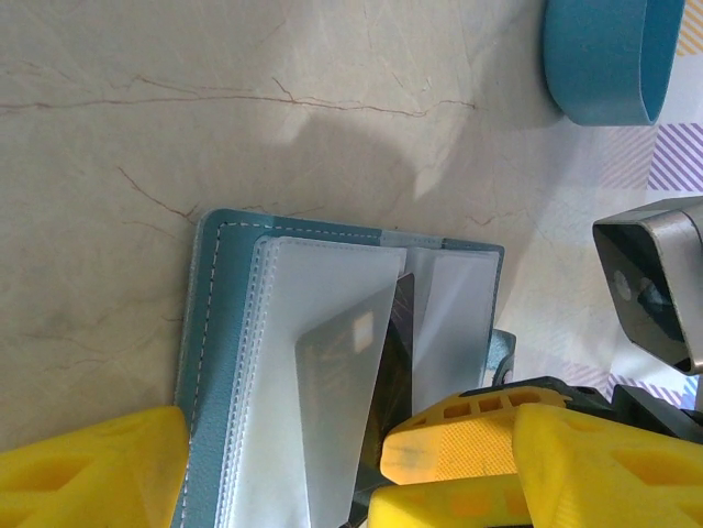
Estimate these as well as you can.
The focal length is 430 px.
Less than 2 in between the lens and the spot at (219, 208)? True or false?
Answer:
false
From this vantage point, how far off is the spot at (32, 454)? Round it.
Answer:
roughly 3 in
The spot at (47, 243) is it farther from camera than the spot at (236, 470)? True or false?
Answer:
false
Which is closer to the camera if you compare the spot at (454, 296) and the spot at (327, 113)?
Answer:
the spot at (327, 113)
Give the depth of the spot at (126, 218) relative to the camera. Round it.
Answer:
roughly 3 in
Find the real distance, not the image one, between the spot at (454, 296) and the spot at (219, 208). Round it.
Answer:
roughly 4 in
